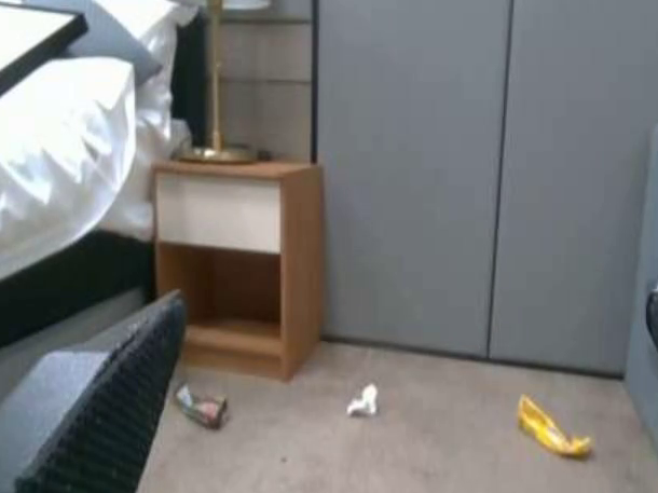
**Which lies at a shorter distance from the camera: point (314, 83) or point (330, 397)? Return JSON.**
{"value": "point (330, 397)"}

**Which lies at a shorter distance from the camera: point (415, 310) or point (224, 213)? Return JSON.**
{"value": "point (224, 213)"}

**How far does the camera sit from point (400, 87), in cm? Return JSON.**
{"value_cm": 157}

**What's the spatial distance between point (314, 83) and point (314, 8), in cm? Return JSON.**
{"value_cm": 16}

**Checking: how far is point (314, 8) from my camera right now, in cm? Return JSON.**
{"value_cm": 161}

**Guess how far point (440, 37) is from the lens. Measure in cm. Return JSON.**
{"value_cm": 152}

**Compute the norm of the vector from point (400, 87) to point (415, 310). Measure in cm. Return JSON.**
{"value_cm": 52}

